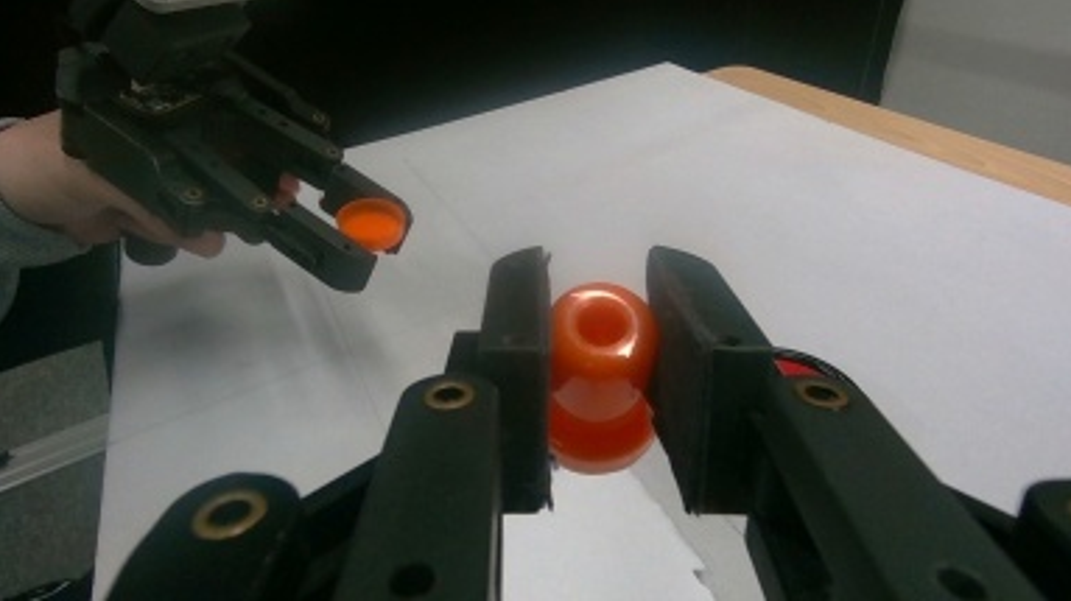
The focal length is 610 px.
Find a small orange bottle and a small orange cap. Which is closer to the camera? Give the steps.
Small orange bottle: at (605, 325), depth ≈ 8.7 cm
Small orange cap: at (370, 219), depth ≈ 24.5 cm
Comparison: 8.7 < 24.5
Answer: small orange bottle
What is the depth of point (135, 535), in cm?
22.6
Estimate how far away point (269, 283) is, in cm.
35.3
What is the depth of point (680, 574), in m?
0.196
